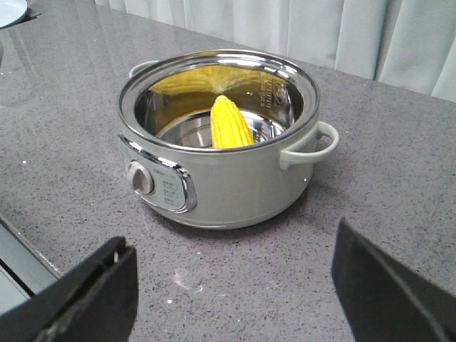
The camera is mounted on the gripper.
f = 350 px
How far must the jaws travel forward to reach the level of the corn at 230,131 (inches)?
12.3 in
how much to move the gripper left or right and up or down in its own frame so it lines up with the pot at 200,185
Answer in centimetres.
3.0 cm left and 7.5 cm down
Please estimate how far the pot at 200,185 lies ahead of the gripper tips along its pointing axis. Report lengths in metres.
0.226 m
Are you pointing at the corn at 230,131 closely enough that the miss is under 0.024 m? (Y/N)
N
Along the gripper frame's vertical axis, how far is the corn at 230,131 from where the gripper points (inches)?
1.7 in down
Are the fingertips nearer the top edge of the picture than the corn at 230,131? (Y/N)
N
